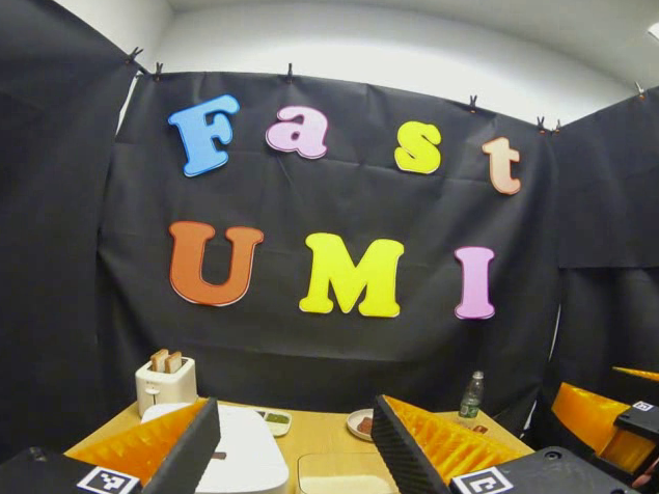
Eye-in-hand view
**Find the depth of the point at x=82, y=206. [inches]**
34.2in

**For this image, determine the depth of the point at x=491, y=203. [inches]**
45.9in

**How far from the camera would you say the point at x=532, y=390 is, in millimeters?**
1091mm

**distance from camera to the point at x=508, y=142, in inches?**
47.2in

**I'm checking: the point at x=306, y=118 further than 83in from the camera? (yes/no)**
no

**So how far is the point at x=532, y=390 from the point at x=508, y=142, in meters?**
1.189m

